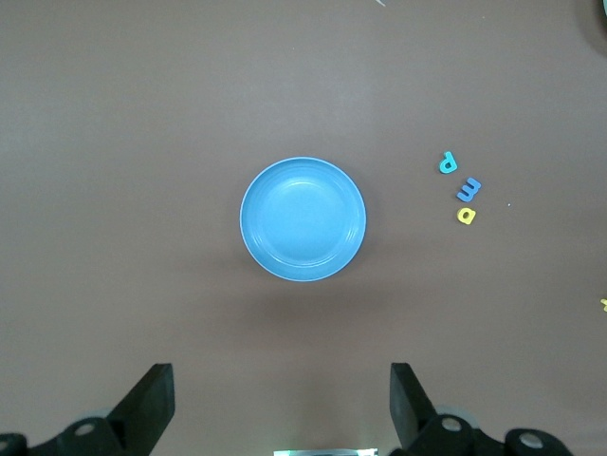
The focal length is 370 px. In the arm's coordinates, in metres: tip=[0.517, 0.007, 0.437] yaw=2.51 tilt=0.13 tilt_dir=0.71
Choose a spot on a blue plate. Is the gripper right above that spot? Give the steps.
Blue plate: pixel (302, 209)
Spot straight below the gripper: (308, 212)
Gap right in the image ≈ -0.009 m
Gap up in the image ≈ 0.004 m
Image right, in the arm's axes = (cos(yaw), sin(yaw)) = (cos(2.51), sin(2.51)) = (-0.807, 0.590)
Image up, in the arm's axes = (-sin(yaw), cos(yaw)) = (-0.590, -0.807)
Move = gap right * image right + gap up * image up = -0.009 * (-0.807, 0.590) + 0.004 * (-0.590, -0.807) = (0.005, -0.009) m
Goal = tip + move = (0.517, 0.007) + (0.005, -0.009) = (0.522, -0.002) m
Distance to move = sqrt(0.005^2 + (-0.009)^2) = 0.010 m
Lined up (within 0.02 m)? 0.010 < 0.02, so yes
